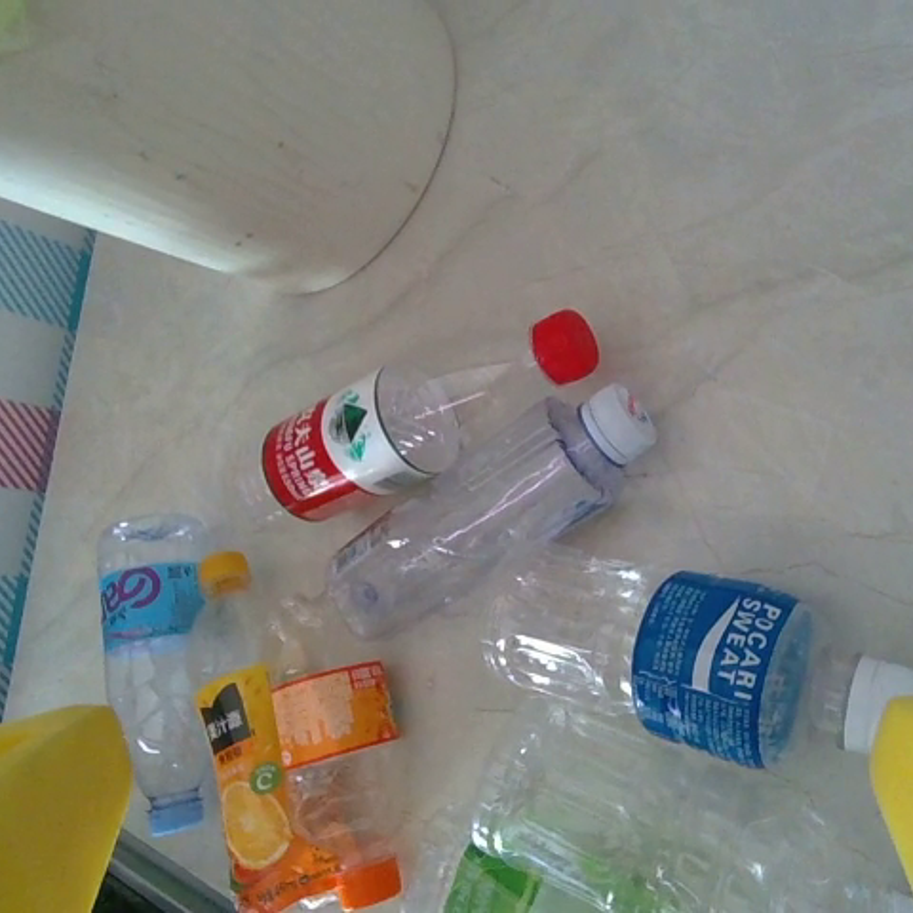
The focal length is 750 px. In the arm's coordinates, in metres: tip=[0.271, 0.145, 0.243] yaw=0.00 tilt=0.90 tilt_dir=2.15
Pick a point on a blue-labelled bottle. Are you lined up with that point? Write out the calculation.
Blue-labelled bottle: at (719, 664)
Where the gripper would land if lowered straight down: (829, 686)
Gap right in the picture ≈ -0.029 m
Gap up in the picture ≈ 0.008 m
Picture right, in the arm's axes = (cos(yaw), sin(yaw)) = (cos(0.00), sin(0.00)) = (1.000, 0.000)
Picture up, in the arm's axes = (-sin(yaw), cos(yaw)) = (0.000, 1.000)
Move = gap right · picture right + gap up · picture up = -0.029 · (1.000, 0.000) + 0.008 · (0.000, 1.000) = (-0.029, 0.008) m
Goal = tip + move = (0.271, 0.145) + (-0.029, 0.008) = (0.242, 0.153) m
Distance to move = √((-0.029)² + 0.008²) = 0.030 m
Lined up (within 0.02 m)? 0.030 ≥ 0.02, so no
